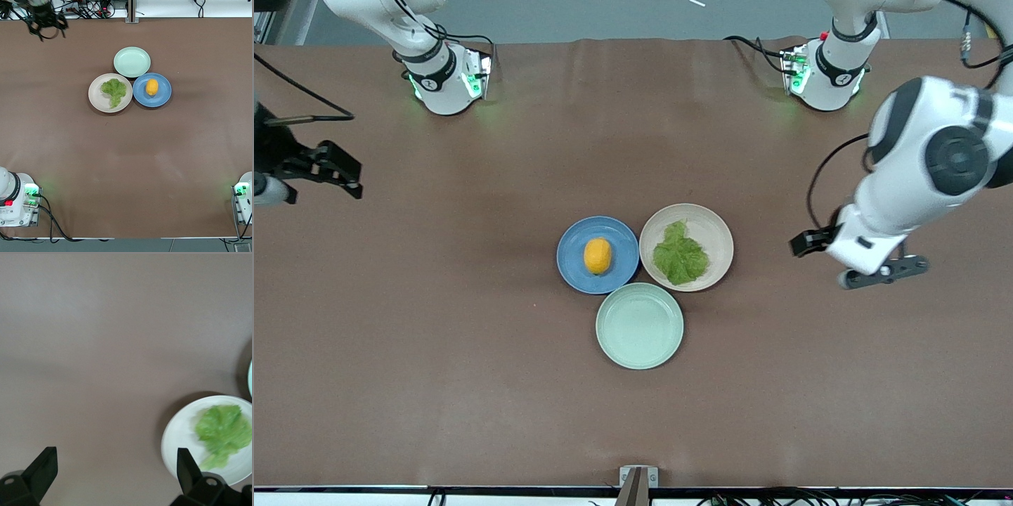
[INFO] the lettuce @ (225, 431) L-R distance from jaws: 8.4 in to the right
[INFO] the lettuce @ (225, 431) along-axis offset from the fingertips: 10.5 in
